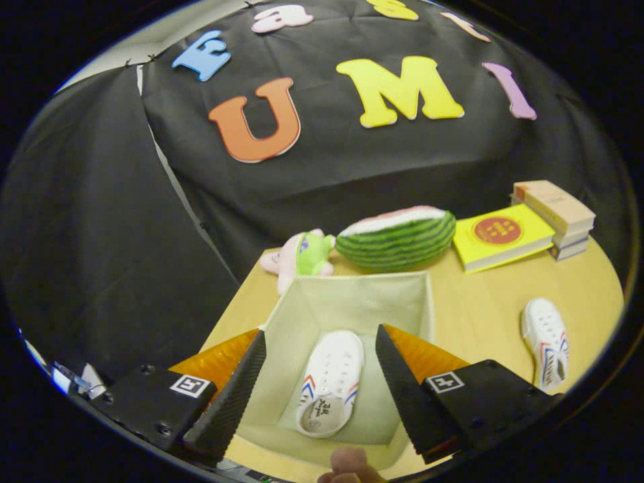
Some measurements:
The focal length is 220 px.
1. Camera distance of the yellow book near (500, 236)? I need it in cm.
approx. 38.3 centimetres
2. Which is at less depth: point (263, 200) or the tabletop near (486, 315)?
the tabletop near (486, 315)
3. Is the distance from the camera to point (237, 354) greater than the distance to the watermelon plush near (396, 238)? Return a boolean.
false
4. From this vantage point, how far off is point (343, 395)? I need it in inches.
approx. 8.7 inches
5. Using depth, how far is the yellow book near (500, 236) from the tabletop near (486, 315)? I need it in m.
approx. 0.233 metres
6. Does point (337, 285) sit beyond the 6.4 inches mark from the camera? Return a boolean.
true
